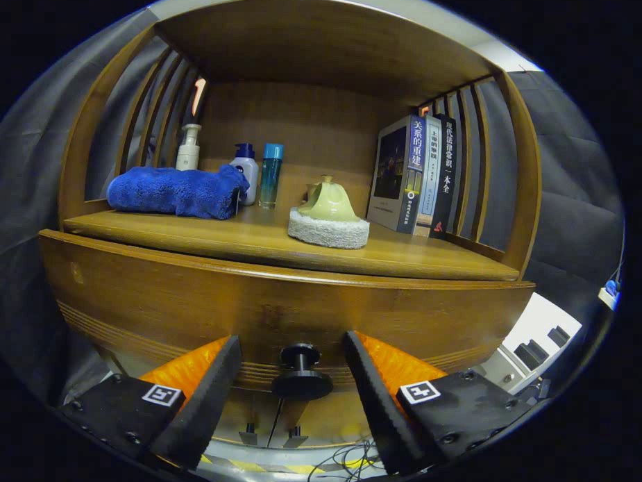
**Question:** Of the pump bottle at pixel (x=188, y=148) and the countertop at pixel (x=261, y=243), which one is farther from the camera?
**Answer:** The pump bottle.

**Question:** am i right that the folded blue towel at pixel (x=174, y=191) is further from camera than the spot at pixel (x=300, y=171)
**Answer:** No.

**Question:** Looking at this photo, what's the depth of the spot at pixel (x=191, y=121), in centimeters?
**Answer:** 38.0 cm.

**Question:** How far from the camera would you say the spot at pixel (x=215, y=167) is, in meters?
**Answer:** 0.477 m.

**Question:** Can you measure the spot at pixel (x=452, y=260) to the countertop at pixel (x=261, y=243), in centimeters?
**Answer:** 20.0 cm.

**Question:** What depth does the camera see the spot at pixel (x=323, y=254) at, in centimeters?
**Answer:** 17.0 cm.

